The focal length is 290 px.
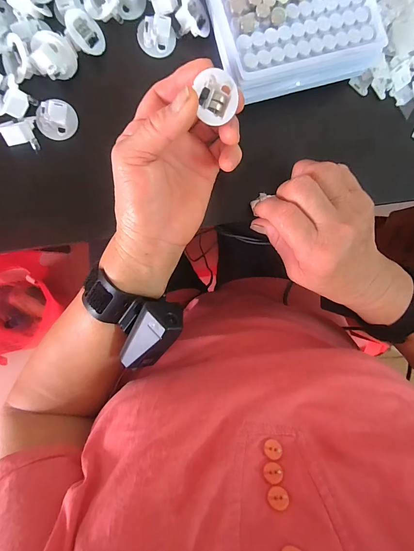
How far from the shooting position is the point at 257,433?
8.15 inches

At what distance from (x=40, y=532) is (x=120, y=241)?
0.196 m

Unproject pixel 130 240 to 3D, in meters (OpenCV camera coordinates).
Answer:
(-0.060, -0.027, 0.230)

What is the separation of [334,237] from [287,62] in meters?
0.151

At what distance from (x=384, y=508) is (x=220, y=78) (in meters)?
0.283

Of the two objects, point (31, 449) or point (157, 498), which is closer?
point (157, 498)

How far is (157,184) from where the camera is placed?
214 millimetres

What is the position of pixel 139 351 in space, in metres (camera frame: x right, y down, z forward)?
(-0.056, 0.063, 0.243)

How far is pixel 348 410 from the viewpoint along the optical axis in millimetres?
211

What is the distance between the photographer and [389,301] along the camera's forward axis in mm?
261

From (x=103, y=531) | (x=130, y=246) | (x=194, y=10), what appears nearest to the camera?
(x=103, y=531)

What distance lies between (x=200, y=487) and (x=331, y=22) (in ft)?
1.188

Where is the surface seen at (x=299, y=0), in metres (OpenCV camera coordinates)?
(0.075, -0.225, 0.240)

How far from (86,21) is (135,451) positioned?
341mm

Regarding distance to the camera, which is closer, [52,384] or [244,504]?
[244,504]

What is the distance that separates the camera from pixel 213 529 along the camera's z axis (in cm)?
16.5

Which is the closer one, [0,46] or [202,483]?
[202,483]

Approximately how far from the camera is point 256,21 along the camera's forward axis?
234mm

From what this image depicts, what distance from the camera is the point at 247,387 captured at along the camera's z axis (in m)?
0.231

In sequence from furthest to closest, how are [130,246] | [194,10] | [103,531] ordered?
[194,10] > [130,246] > [103,531]

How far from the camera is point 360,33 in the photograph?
0.803ft

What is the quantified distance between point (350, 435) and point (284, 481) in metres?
0.055

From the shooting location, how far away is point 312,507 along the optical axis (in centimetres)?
17.3
